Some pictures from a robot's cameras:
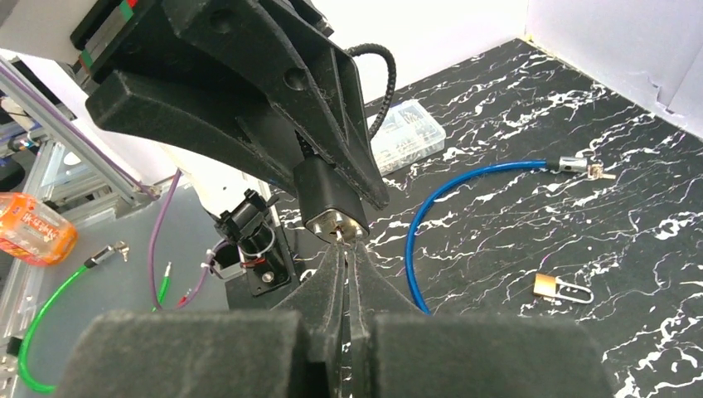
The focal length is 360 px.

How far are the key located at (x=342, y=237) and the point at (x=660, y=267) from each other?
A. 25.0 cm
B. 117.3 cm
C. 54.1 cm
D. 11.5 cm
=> C. 54.1 cm
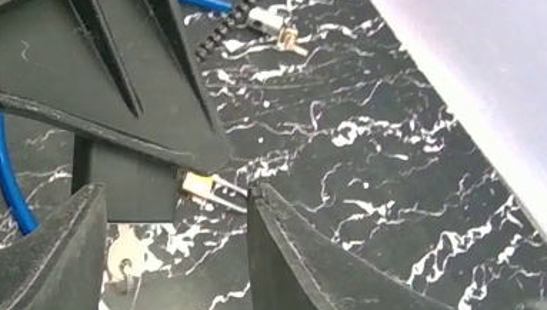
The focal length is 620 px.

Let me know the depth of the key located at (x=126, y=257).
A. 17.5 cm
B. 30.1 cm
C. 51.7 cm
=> C. 51.7 cm
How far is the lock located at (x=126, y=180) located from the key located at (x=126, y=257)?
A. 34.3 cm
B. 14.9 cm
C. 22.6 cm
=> A. 34.3 cm
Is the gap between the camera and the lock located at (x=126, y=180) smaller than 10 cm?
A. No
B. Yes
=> A. No
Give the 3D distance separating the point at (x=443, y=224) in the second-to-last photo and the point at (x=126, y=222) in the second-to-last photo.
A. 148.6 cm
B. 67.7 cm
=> B. 67.7 cm
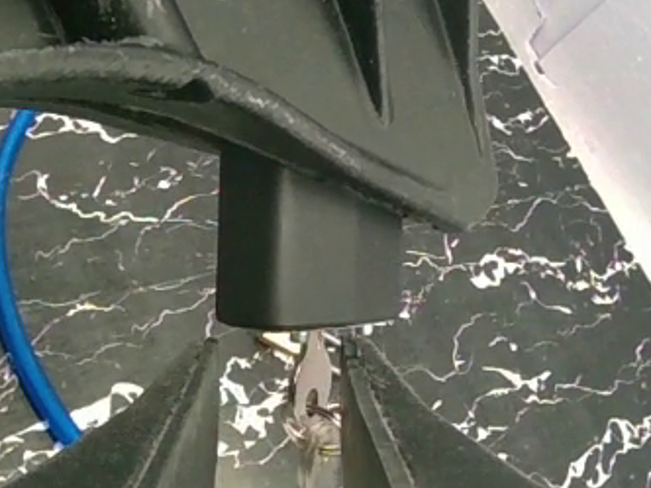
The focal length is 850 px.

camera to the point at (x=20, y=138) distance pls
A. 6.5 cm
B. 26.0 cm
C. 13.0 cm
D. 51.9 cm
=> D. 51.9 cm
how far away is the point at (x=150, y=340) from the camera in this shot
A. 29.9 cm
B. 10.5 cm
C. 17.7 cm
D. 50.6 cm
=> D. 50.6 cm
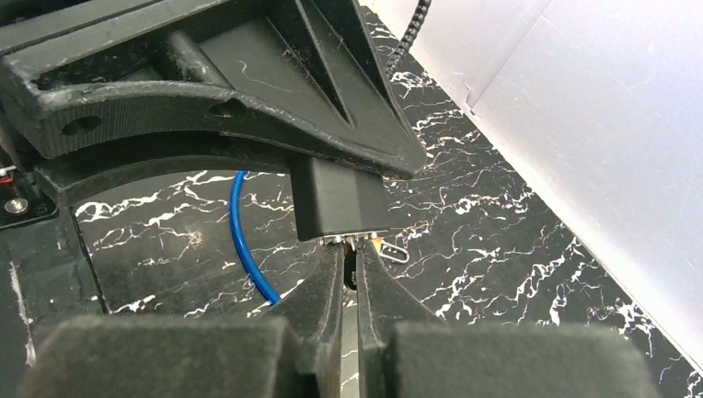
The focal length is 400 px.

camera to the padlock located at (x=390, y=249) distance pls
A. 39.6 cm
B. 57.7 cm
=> B. 57.7 cm
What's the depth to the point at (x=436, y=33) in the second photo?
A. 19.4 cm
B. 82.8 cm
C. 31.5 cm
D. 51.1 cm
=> B. 82.8 cm
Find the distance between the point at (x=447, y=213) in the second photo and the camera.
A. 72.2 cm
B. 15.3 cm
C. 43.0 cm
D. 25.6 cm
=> A. 72.2 cm
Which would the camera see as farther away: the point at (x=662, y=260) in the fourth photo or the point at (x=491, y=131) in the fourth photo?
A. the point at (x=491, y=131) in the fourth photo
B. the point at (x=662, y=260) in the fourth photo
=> A. the point at (x=491, y=131) in the fourth photo
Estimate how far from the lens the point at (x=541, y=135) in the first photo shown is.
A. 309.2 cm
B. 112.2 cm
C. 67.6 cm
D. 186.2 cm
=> C. 67.6 cm
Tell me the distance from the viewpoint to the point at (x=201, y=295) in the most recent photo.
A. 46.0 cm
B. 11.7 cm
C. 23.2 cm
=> A. 46.0 cm
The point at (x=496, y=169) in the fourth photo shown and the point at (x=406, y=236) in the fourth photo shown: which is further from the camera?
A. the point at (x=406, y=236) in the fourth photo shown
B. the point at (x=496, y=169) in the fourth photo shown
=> B. the point at (x=496, y=169) in the fourth photo shown
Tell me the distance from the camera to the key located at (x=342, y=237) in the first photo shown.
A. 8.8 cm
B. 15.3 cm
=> B. 15.3 cm
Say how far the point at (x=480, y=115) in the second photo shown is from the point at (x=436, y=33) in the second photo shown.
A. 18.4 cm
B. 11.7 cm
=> B. 11.7 cm
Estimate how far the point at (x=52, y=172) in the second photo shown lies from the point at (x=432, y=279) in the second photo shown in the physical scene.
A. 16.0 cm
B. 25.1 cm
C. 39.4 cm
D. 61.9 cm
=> C. 39.4 cm
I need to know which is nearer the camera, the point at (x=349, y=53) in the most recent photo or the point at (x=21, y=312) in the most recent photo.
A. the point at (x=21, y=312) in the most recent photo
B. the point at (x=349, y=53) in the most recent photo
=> B. the point at (x=349, y=53) in the most recent photo
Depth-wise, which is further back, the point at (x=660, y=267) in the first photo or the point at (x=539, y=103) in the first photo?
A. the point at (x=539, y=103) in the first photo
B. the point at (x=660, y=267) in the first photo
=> A. the point at (x=539, y=103) in the first photo
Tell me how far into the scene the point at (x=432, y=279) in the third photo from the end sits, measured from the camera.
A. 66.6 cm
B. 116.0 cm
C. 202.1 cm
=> A. 66.6 cm
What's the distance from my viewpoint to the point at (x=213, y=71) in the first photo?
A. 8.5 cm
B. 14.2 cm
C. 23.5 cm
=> B. 14.2 cm
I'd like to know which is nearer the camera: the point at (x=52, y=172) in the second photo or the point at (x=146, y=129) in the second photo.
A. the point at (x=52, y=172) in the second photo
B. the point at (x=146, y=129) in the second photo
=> B. the point at (x=146, y=129) in the second photo
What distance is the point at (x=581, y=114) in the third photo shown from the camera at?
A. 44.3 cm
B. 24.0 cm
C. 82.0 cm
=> C. 82.0 cm
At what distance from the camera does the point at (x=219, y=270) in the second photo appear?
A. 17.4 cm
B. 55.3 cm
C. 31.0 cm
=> B. 55.3 cm
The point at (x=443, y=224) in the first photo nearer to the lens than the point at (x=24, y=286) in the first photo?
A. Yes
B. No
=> A. Yes
